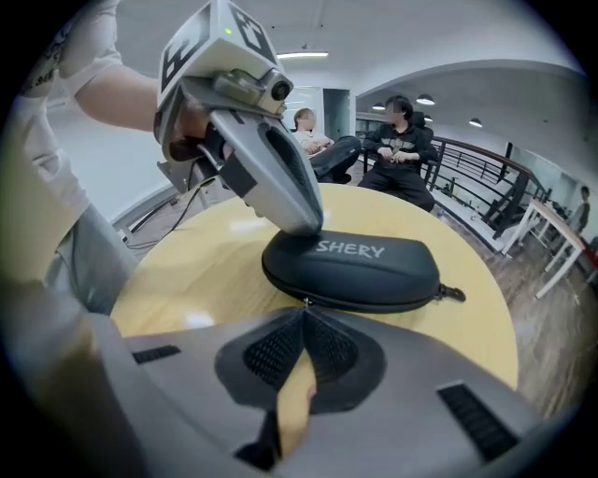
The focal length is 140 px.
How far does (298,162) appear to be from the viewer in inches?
4.25

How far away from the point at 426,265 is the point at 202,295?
0.231 meters

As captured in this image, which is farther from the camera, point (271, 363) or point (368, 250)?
point (368, 250)

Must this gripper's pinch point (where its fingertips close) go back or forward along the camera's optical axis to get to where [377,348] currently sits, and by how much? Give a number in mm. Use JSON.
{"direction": "back", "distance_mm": 60}

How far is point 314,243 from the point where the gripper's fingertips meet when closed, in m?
0.051

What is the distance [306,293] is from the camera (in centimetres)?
10.9

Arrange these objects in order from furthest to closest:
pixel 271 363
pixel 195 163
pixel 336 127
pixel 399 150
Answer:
pixel 336 127
pixel 399 150
pixel 195 163
pixel 271 363

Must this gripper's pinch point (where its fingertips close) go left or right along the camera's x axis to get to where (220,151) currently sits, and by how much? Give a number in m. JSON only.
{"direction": "left", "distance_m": 0.042}

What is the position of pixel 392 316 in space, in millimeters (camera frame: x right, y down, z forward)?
(91, 80, 117)

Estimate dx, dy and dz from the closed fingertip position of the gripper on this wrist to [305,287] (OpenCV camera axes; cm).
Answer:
(0.9, -1.3, 0.1)

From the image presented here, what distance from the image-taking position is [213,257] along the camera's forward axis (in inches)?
7.71

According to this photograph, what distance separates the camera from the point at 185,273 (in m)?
0.171

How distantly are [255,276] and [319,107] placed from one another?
513.9 centimetres

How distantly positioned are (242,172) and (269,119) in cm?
6.4

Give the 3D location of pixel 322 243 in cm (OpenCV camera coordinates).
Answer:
(1.6, 0.5, 11.2)

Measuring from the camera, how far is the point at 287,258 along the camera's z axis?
11.5 cm

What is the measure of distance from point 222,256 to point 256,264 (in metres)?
0.062

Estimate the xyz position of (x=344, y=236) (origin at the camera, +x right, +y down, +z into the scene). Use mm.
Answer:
(34, 0, 114)

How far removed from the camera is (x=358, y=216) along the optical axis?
0.248m

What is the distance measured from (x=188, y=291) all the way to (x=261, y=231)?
5.70 inches

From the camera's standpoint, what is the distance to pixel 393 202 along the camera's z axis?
0.278m

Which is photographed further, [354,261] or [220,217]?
[220,217]

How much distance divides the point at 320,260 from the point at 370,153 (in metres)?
1.337

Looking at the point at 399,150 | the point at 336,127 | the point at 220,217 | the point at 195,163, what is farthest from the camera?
the point at 336,127

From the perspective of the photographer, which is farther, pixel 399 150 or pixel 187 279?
pixel 399 150

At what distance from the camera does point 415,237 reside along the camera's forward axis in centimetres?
19.1

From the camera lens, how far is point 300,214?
91mm
